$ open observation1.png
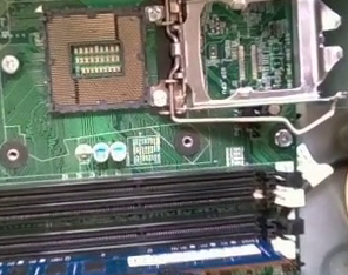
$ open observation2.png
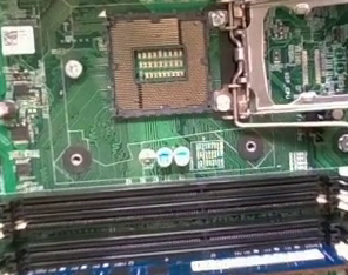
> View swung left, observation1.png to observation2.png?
yes
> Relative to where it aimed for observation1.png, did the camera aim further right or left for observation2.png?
left
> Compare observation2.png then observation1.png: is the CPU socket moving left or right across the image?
left
